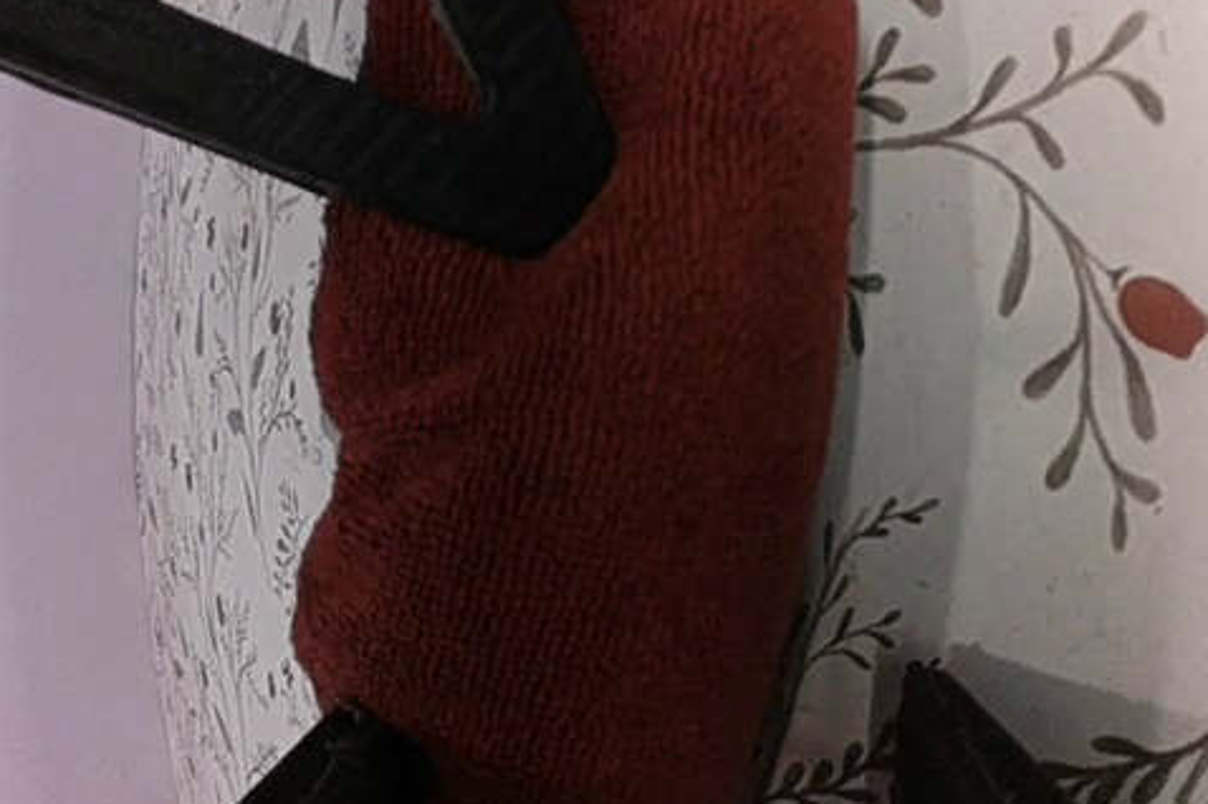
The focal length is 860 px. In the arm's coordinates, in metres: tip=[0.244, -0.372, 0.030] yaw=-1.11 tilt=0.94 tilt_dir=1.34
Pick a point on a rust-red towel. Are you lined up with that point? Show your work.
Rust-red towel: pixel (552, 565)
Spot straight below the gripper: (658, 716)
Error right in the picture ≈ 0.004 m
Error up in the picture ≈ 0.022 m
Picture right, in the arm's axes = (cos(yaw), sin(yaw)) = (cos(-1.11), sin(-1.11)) = (0.445, -0.896)
Picture up, in the arm's axes = (-sin(yaw), cos(yaw)) = (0.896, 0.445)
Move = error right × picture right + error up × picture up = 0.004 × (0.445, -0.896) + 0.022 × (0.896, 0.445) = (0.021, 0.006) m
New position = tip + move = (0.244, -0.372) + (0.021, 0.006) = (0.265, -0.366) m
Distance to move = √(0.021² + 0.006²) = 0.022 m
Lined up (within 0.02 m)? 0.022 ≥ 0.02, so no
